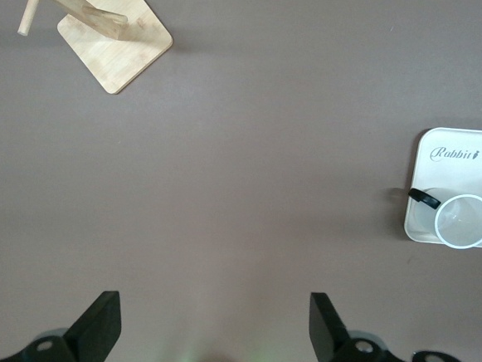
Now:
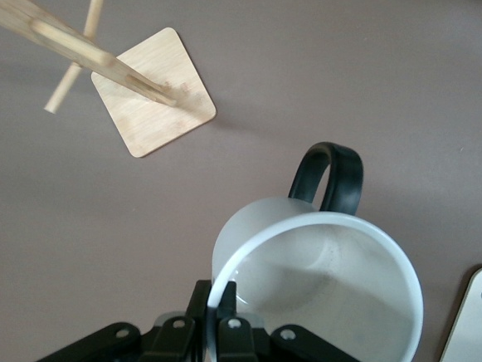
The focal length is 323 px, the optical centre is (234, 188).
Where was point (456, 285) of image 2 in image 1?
[408, 153]
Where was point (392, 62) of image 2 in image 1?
out of view
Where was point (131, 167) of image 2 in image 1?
[110, 103]
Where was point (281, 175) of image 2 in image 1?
[240, 85]
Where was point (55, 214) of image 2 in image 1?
[54, 160]
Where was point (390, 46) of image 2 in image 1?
out of view
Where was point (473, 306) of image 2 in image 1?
[425, 168]
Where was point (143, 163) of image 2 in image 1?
[119, 99]
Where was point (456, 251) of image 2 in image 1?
[403, 122]
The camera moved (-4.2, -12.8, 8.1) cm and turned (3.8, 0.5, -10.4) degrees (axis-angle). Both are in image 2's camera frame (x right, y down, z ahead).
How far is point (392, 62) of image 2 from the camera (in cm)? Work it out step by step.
In image 1: out of view, so can't triangulate
Depth by eye ≈ 50.1 cm
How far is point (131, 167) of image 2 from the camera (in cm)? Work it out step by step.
In image 1: (110, 103)
Lens distortion: small
With the camera's turn undone = (110, 103) rotated by (-3.8, -0.5, 10.4) degrees = (124, 104)
Parallax in y = 104 − 167 = -63 px
Pixels from centre = 104 − 188 = -84 px
Depth = (focal length × move down − pixels from centre × move ahead) / parallax = (323 × (-12.8) − (-84) × 8.1) / (-63) = (-4134.4 − (-680.4)) / (-63) = -3454 / (-63) = 54.8 cm
